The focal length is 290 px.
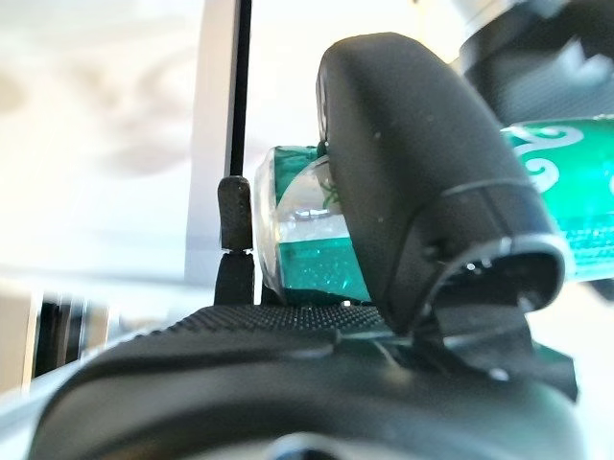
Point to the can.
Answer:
(301, 241)

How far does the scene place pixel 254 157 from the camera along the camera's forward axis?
28.9 cm

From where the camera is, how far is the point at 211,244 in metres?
0.30
